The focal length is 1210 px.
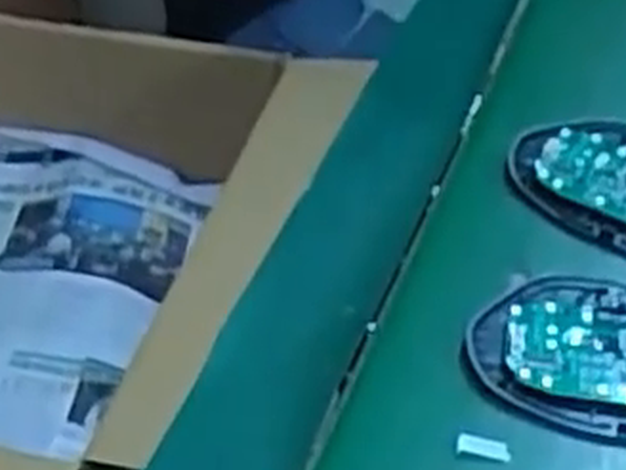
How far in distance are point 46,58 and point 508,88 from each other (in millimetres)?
456

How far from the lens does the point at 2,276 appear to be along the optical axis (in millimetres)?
876

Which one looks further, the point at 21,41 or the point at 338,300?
the point at 21,41

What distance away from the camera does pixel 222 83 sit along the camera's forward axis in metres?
0.866

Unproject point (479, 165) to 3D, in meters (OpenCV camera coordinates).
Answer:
(0.073, -0.031, 0.531)

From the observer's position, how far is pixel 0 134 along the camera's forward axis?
980mm

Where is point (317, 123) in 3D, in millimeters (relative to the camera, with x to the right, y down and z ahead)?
(3, -80, 868)

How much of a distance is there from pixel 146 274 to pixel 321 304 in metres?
0.444

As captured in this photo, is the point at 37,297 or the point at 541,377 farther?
the point at 37,297

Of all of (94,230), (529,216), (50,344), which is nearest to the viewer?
(529,216)

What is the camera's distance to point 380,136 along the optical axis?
0.520 meters

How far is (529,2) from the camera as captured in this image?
621mm

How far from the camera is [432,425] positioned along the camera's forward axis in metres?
0.425

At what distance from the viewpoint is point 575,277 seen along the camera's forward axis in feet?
1.539

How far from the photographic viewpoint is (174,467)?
404mm

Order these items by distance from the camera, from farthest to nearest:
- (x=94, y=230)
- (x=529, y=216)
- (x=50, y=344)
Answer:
(x=94, y=230) → (x=50, y=344) → (x=529, y=216)

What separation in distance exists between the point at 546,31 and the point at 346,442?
290mm

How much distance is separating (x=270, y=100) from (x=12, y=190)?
245mm

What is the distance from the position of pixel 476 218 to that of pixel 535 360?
89mm

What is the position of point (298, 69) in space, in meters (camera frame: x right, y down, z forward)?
(-0.010, -0.112, 0.819)

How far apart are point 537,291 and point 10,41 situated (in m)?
0.589

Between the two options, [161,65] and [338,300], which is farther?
[161,65]

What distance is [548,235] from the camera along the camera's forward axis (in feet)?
1.611
